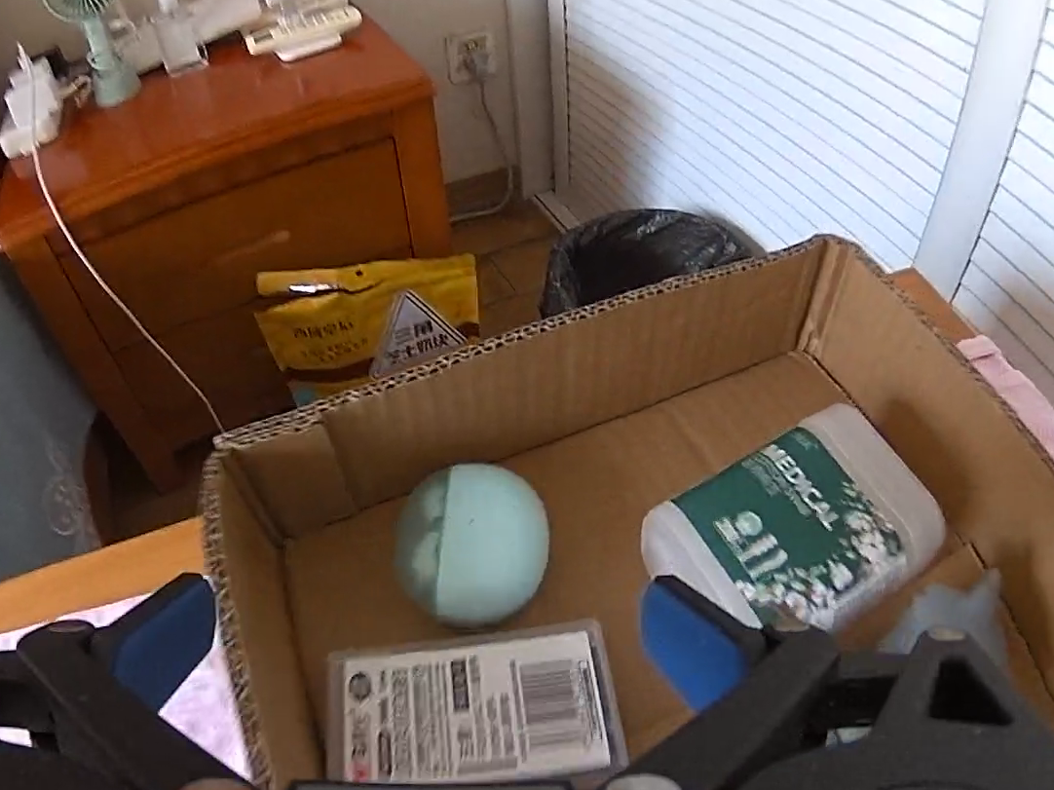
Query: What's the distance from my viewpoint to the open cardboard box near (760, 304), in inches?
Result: 10.2
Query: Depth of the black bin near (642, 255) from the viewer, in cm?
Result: 86.2
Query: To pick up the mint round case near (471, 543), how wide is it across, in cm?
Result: 5.0
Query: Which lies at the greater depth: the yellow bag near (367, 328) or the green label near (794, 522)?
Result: yellow bag
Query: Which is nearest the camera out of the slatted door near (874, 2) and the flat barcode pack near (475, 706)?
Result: flat barcode pack
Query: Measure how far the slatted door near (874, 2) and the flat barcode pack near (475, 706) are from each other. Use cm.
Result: 62.9
